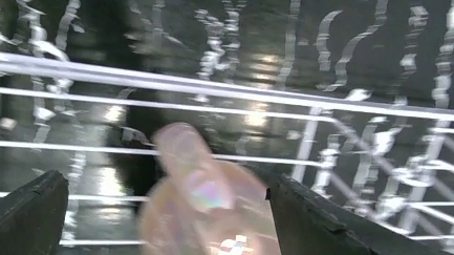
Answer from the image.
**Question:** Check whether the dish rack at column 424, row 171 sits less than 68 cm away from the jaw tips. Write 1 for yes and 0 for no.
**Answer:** 1

